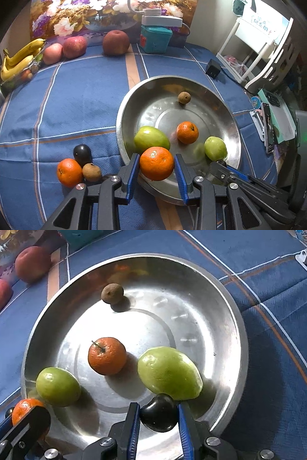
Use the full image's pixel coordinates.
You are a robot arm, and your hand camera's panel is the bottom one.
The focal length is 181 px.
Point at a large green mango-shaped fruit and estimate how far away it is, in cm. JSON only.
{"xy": [169, 372], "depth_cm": 12.9}
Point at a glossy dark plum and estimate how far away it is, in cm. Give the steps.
Position in the image: (159, 417)
Opposite edges: (146, 427), (176, 402)
Size in the image = sqrt((176 - 146)^2 + (427 - 402)^2) = 39 px
Physical size: about 2.6 cm
Depth = focal length * physical size / size in the image = 181 * 2.6 / 39 = 12.1 cm
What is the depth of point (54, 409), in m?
0.171
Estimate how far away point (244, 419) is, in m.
0.135
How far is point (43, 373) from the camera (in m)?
0.153
